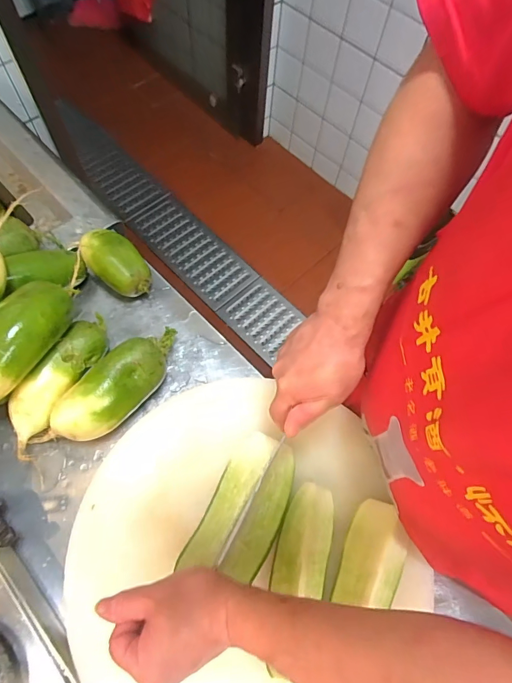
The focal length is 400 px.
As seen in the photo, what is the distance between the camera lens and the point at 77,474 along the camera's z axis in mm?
541

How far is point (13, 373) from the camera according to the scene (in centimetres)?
47.9

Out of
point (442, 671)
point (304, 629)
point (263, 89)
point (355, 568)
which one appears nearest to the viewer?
point (442, 671)

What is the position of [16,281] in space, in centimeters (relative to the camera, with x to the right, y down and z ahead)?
(-34.6, -8.6, 57.8)

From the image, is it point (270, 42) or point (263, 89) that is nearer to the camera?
point (270, 42)

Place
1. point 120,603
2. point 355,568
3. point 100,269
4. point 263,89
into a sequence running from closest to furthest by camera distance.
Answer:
point 120,603 → point 355,568 → point 100,269 → point 263,89

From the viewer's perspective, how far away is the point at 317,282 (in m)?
1.603

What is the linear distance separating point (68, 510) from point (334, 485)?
0.349 meters

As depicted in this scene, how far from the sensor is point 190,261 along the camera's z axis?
1646 mm

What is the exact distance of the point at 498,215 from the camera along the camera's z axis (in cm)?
22.2

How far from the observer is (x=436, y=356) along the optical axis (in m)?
0.273

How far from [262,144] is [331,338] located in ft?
6.023

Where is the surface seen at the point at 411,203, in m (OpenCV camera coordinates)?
(0.128, -0.113, 0.329)

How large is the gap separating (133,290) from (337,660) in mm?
518

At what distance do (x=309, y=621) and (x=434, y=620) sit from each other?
0.285 ft

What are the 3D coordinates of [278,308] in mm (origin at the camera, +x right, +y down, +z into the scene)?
(89, -130, 1553)

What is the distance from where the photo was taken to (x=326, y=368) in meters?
0.376

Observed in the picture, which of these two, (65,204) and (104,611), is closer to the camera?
(104,611)

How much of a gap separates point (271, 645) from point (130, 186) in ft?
6.227

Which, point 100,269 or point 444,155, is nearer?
point 444,155

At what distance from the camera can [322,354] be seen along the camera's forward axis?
37.7 cm

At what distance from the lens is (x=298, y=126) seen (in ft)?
5.903

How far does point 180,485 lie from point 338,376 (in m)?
0.246
